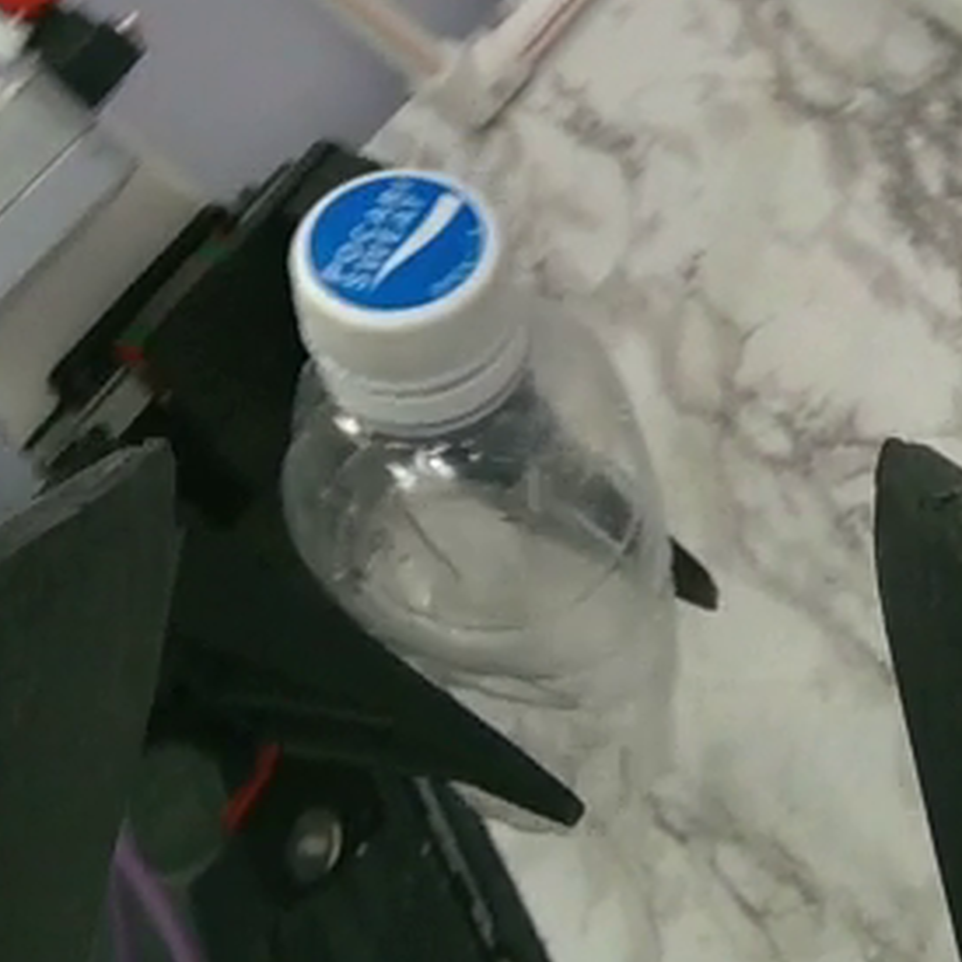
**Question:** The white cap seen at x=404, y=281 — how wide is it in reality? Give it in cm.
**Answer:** 3.0 centimeters

